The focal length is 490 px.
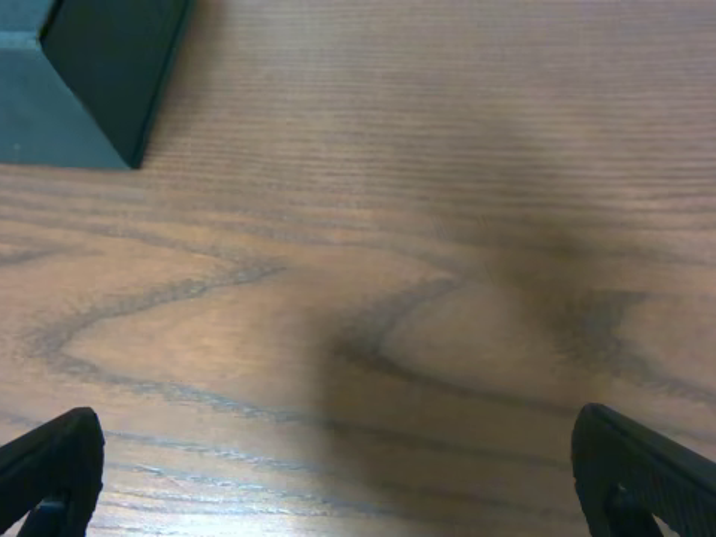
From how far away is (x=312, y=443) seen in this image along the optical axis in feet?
0.62

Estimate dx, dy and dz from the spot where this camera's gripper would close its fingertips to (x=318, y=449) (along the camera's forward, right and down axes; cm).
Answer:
(9.5, -1.0, 3.7)

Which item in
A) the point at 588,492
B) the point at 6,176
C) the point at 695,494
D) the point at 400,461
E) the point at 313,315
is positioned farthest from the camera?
the point at 6,176

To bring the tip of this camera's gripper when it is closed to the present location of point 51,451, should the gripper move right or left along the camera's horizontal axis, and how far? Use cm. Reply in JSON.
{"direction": "left", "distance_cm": 4.6}

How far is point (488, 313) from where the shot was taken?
211mm

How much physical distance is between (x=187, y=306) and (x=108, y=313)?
3.6 centimetres

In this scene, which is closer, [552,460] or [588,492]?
[588,492]

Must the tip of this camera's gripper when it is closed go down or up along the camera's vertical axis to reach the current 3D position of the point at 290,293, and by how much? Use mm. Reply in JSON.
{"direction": "up", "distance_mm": 23}

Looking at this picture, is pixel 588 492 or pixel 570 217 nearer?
pixel 588 492

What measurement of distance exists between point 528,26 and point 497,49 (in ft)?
0.09

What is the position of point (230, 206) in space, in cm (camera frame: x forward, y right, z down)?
(23.2, -6.2, -3.0)

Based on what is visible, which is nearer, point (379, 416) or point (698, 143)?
point (379, 416)

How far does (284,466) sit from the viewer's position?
0.615 ft

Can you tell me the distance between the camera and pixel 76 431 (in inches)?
3.39

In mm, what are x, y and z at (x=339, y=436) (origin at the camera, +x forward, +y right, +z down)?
(192, -8, 66)

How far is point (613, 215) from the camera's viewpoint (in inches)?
8.98

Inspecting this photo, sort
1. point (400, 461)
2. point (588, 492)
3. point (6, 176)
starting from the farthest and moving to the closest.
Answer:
point (6, 176), point (400, 461), point (588, 492)

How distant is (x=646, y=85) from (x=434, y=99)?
0.359ft

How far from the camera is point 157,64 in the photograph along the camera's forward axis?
255 mm

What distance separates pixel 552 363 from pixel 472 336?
3.3 centimetres

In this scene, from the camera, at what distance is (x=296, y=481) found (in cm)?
18.5

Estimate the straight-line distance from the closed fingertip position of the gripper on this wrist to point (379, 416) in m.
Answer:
0.10

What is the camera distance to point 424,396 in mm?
197

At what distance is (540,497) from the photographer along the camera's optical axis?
18.3cm

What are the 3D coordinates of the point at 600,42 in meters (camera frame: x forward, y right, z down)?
(0.270, 0.132, -0.123)

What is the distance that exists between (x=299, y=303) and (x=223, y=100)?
0.12 meters

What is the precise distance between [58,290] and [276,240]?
0.341 feet
